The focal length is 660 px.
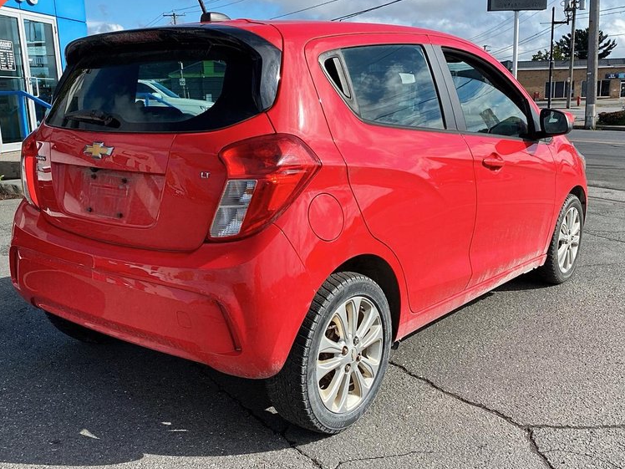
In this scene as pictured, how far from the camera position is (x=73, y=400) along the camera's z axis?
10.5ft

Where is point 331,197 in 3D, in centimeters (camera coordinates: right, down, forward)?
(8, -15, 270)

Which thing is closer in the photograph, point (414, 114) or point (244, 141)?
point (244, 141)

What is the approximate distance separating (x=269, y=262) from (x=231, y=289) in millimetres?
175

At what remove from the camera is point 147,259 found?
2.70 metres

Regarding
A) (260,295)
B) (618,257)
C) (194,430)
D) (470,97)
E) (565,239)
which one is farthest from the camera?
(618,257)

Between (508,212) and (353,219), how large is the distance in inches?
61.6

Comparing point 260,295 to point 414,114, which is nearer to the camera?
point 260,295

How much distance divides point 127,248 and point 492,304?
2.84 m

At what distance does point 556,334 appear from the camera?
13.6 ft

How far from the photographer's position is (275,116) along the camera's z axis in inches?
103

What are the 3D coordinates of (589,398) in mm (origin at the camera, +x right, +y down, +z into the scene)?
(1387, 821, 3291)

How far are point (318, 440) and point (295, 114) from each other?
143 centimetres

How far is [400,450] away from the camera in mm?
2815

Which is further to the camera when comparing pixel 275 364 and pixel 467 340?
pixel 467 340

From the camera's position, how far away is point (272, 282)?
250 centimetres

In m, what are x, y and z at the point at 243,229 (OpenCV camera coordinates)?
(-0.27, -0.02, 2.53)

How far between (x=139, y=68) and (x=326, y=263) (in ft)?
4.26

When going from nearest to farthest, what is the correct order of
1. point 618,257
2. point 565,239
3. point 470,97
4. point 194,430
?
point 194,430 < point 470,97 < point 565,239 < point 618,257

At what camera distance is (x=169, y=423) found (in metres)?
3.02

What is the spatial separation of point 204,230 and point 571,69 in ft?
226

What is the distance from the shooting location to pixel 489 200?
374cm

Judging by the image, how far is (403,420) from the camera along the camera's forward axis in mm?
3079
